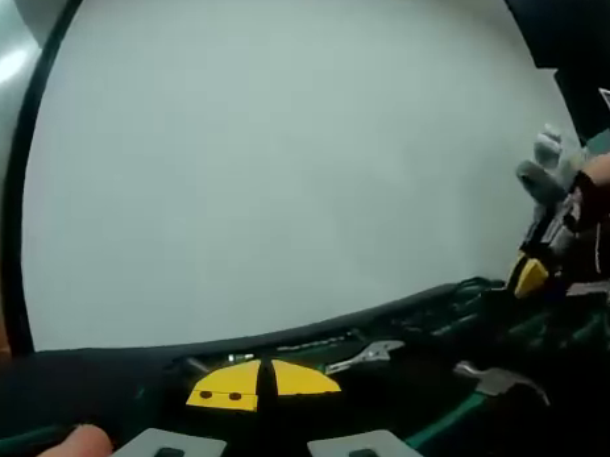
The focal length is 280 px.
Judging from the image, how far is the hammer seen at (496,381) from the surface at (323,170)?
Roughly 25.8 inches.
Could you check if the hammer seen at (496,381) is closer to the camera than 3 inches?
no
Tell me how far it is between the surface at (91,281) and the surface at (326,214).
My estimate is 24.3 inches.
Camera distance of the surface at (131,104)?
Close to 24.1 inches.
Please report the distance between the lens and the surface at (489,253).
The surface at (489,253) sits about 35.1 inches away.
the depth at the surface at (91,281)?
It's 20.3 inches away.
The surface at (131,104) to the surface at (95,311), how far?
I'd say 22.1 inches.
